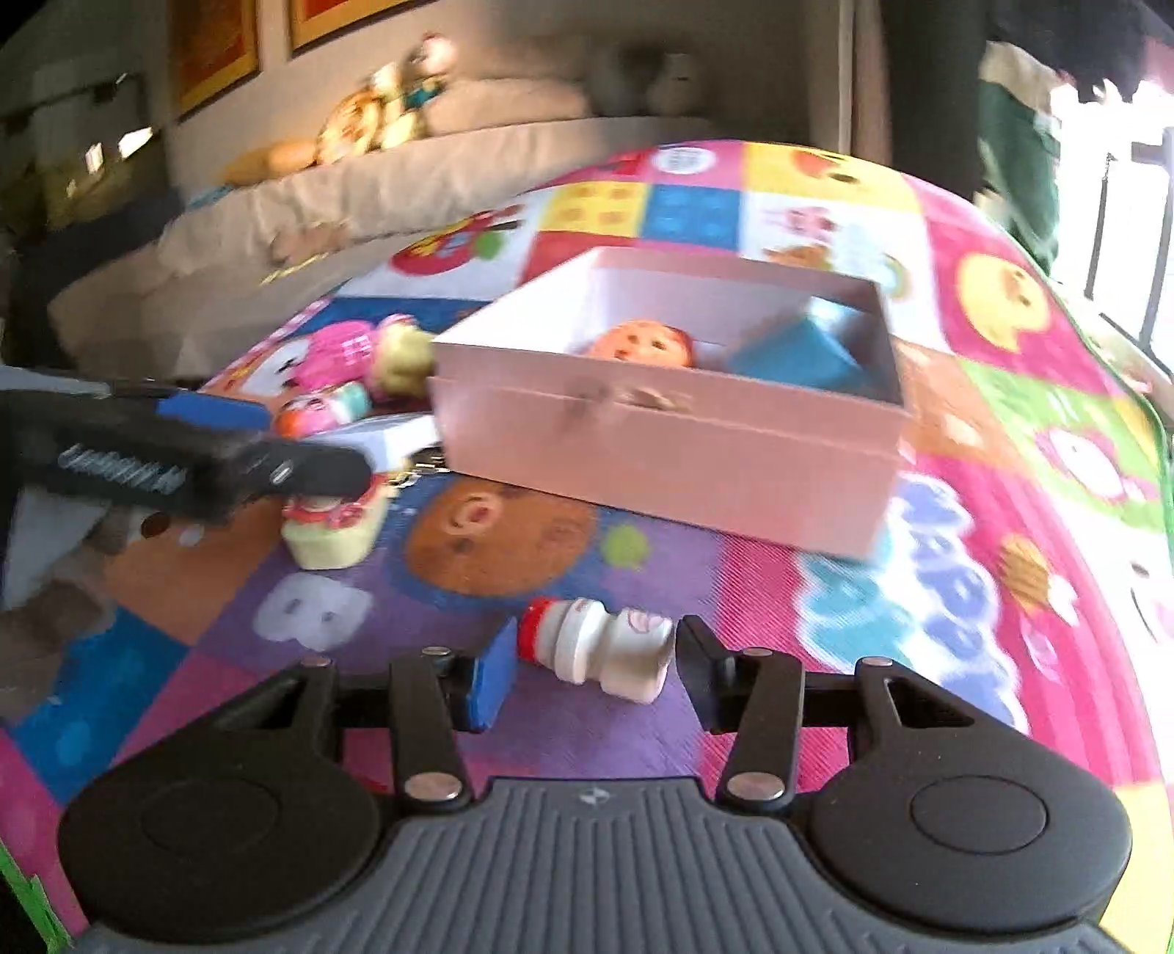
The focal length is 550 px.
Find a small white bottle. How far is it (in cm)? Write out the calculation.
Position in the image: (599, 650)
Edges: (584, 684), (604, 606)
Apparent size = √((604 − 584)² + (684 − 606)²) = 81 px
True size ≈ 2.1 cm
Distance = focal length × true size / apparent size = 550 × 2.1 / 81 = 14.3 cm
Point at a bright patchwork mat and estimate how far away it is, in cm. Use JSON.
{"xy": [954, 294], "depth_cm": 42.7}
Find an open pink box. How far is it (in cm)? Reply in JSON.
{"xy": [661, 456], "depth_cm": 21.1}
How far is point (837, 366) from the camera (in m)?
0.231
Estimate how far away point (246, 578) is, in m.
0.210
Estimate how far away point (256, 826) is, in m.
0.043
